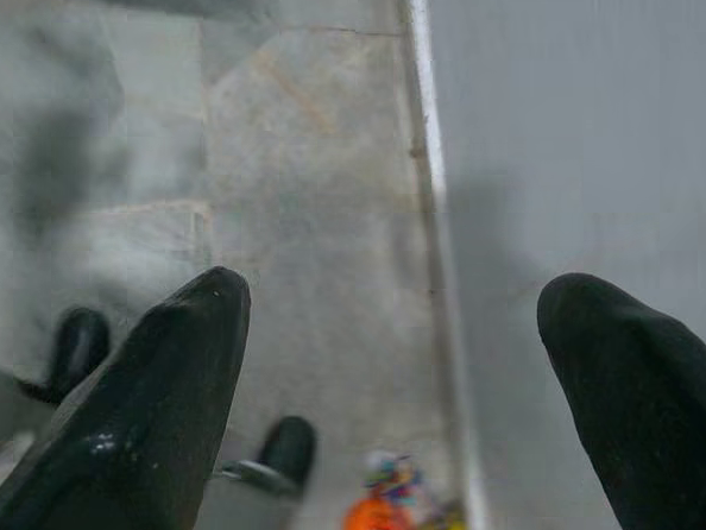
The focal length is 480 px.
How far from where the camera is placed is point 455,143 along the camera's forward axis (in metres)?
0.561

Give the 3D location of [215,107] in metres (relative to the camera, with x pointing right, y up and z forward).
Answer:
(-0.197, 0.226, 0.685)

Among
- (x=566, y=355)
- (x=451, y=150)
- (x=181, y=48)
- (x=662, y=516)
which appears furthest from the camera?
(x=181, y=48)

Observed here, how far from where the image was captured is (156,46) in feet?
2.286

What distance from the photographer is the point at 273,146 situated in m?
0.679

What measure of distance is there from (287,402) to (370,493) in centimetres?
16.4

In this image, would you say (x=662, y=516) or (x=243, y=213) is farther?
(x=243, y=213)

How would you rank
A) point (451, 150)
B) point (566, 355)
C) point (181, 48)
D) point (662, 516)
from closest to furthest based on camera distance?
point (662, 516) → point (566, 355) → point (451, 150) → point (181, 48)

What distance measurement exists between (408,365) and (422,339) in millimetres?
41

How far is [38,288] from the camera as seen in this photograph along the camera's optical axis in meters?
0.645

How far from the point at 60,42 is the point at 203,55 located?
21.1cm

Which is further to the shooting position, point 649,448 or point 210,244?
point 210,244

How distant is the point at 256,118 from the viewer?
683 millimetres

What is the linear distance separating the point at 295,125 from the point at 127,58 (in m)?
0.264

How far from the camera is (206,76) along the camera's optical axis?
691 millimetres

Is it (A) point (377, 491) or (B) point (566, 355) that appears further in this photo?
(A) point (377, 491)

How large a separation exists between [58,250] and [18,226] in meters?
0.067

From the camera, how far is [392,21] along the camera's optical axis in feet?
2.317

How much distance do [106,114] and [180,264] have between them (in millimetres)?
244

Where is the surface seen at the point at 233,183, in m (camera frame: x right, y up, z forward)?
(-0.167, 0.114, 0.670)

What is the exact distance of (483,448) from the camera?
0.575 meters

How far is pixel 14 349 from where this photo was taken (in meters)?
0.633

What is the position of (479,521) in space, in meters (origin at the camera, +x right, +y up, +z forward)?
(0.155, -0.314, 0.590)
